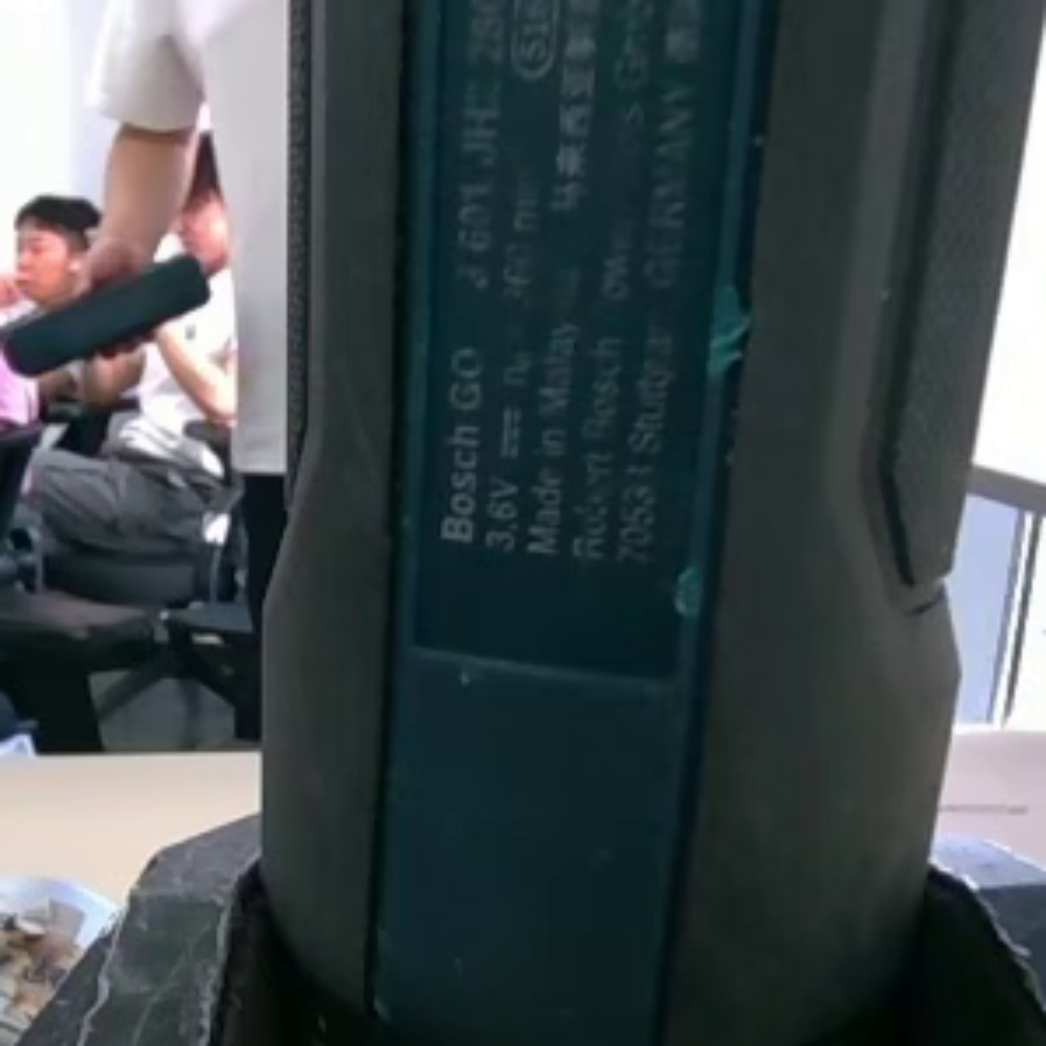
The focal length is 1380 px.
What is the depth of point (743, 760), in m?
0.064
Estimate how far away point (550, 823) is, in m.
0.066
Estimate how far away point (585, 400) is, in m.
0.060
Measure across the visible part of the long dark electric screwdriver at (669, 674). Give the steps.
Physical span ≈ 3.5 cm
Edges: (266, 661), (951, 684)
Span in the image = sqrt((951 - 266)^2 + (684 - 661)^2) = 685 px
